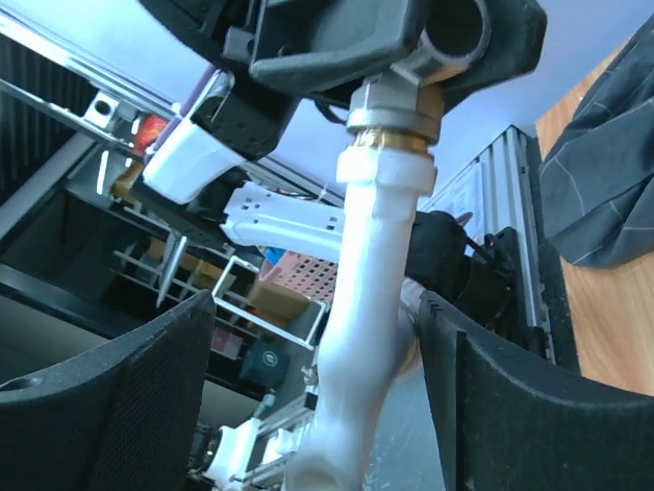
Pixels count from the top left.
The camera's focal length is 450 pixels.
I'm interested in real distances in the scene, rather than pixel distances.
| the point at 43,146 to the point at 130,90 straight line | 3946 mm |
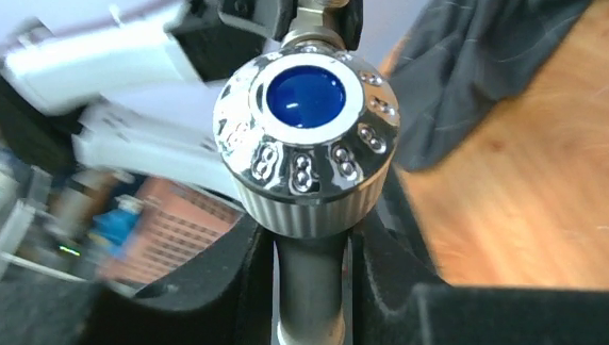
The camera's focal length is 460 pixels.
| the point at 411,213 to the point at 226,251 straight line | 443 mm |
